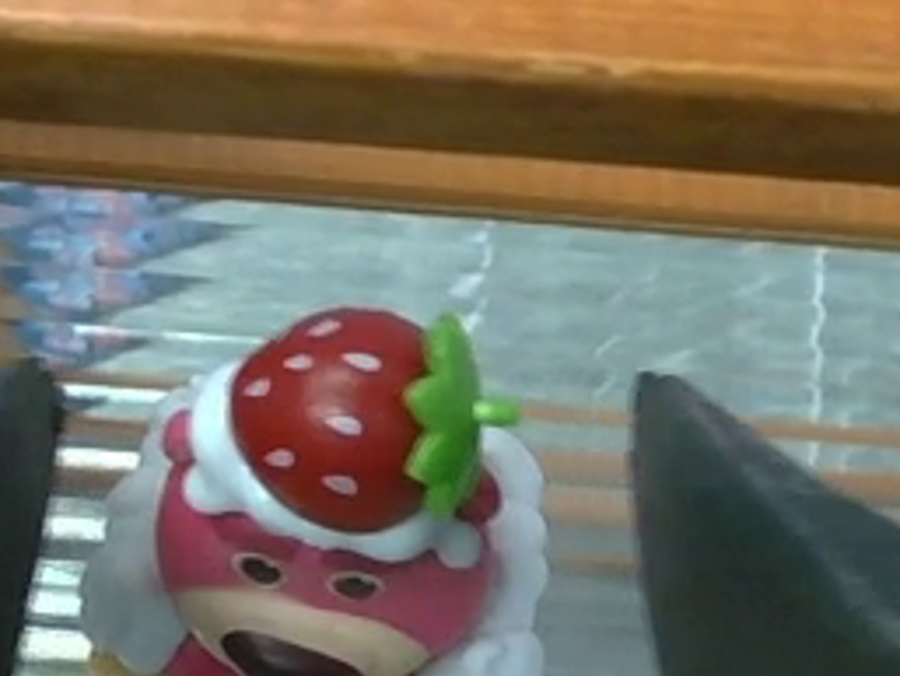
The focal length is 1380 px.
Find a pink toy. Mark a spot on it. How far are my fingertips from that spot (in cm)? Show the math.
Where the fingertips would meet: pixel (343, 400), depth ~ 14.9 cm
Pink toy: pixel (313, 586), depth ~ 13.4 cm
Forward = object depth - fingertip depth = 13.4 - 14.9 = -1.5 cm
Right of the fingertips ~ -0.2 cm
Down from the fingertips ~ 1.7 cm
Distance = sqrt(forward**2 + right**2 + down**2) = sqrt((-1.5)**2 + (-0.2)**2 + 1.7**2) = 2.3 cm
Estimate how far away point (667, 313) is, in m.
0.39
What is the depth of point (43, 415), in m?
0.14
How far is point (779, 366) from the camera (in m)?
0.38
